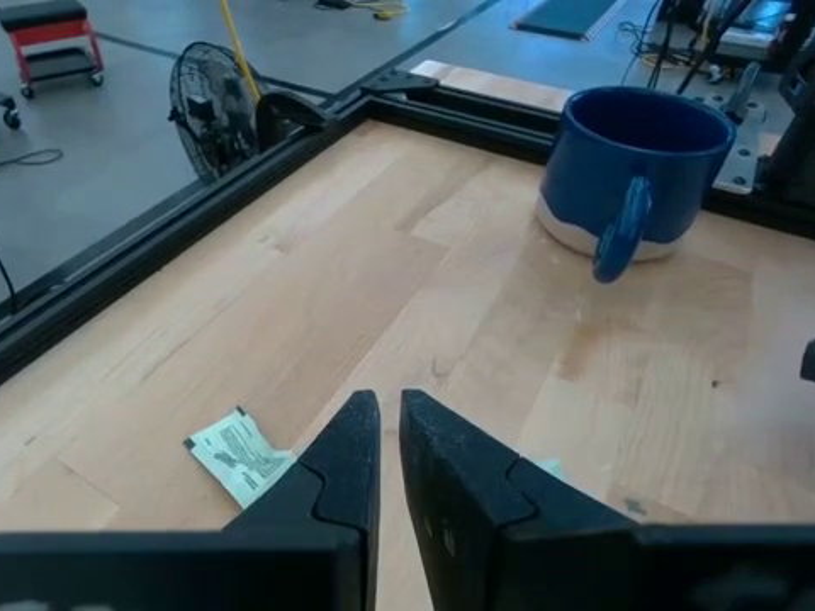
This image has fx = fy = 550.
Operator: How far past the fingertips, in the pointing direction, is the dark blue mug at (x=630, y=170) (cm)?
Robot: 24.1 centimeters.
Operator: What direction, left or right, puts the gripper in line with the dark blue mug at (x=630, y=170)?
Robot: Right.
